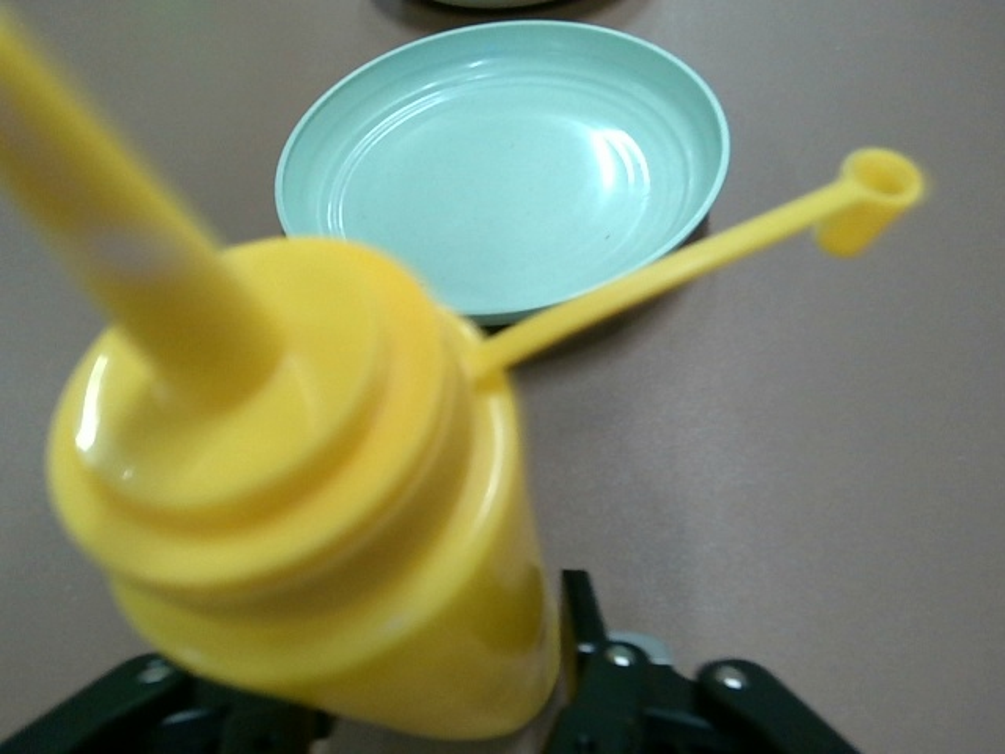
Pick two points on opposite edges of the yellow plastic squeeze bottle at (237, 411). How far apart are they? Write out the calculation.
Actual span ≈ 4.2 cm
Opposite edges: (118, 599), (345, 243)
Apparent span = √((345 - 118)² + (599 - 243)²) = 422 px
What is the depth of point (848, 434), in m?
0.205
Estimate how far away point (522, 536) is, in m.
0.082
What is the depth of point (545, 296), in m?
0.232
